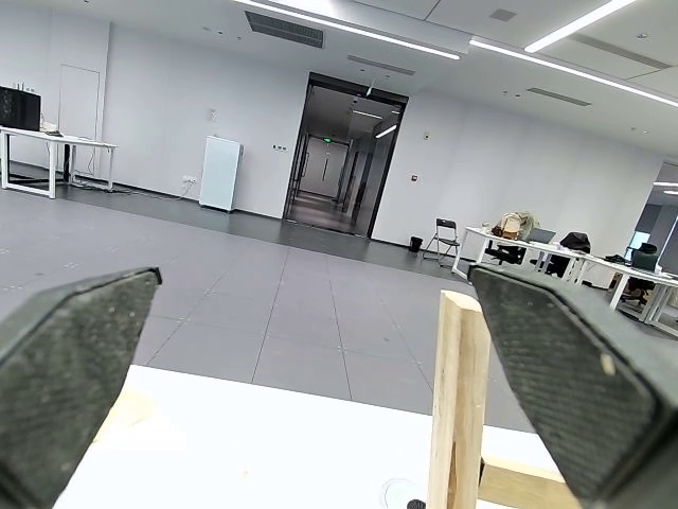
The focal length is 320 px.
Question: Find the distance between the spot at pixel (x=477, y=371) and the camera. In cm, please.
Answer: 18.8

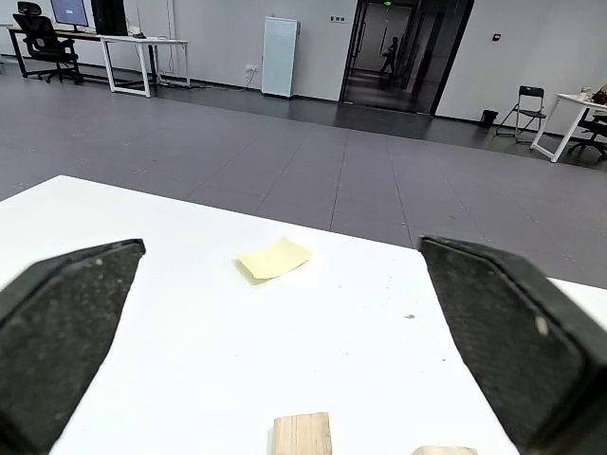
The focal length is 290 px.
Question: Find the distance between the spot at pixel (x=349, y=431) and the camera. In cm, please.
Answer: 20.8

